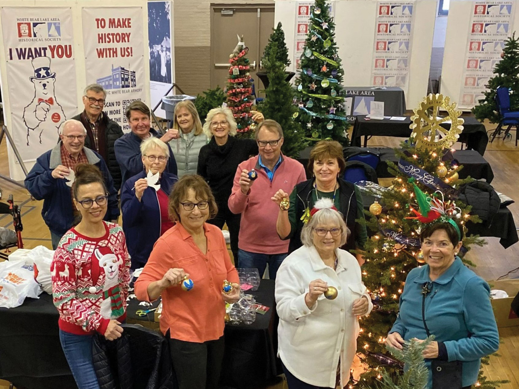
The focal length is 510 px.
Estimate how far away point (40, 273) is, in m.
3.123
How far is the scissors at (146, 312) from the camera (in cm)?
295.3
